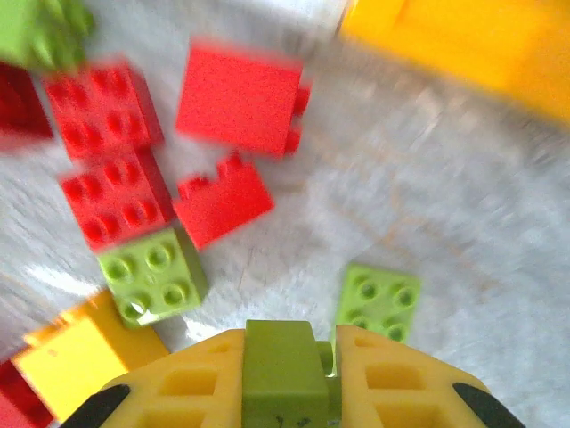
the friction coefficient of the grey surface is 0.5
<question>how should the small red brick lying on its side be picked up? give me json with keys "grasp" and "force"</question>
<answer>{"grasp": "pinch it across two opposite flat sides, keeping clear of the bricks next to it", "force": "gentle but firm"}</answer>
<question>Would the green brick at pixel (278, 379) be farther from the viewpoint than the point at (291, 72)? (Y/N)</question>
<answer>N</answer>
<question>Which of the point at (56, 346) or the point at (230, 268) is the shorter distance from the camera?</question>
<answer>The point at (56, 346)</answer>
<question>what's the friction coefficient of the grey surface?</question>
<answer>the grey surface has a friction coefficient of 0.5.</answer>
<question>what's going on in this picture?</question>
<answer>a gripper with yellow fingers is over a grey surface scattered with red, green and yellow toy bricks.</answer>
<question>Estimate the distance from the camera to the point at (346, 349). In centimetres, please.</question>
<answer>7.7 cm</answer>
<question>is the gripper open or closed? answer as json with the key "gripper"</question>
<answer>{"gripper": "closed"}</answer>
